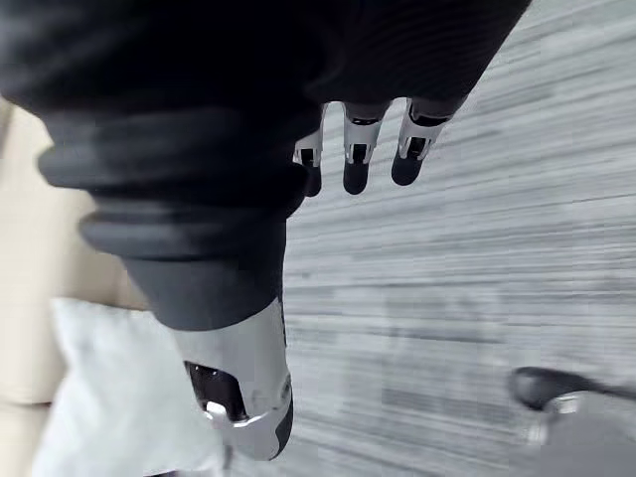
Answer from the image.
The distance from the camera to the white cushion at (110, 398) comes out to 61 cm.
Judging by eye, the surface at (267, 148) is 5 cm from the camera.
The surface at (599, 215) appears at a camera distance of 46 cm.
The photo places the surface at (435, 347) at a depth of 54 cm.
Behind the surface at (603, 358), at a greater camera distance, sits the surface at (595, 25), by 8 cm.
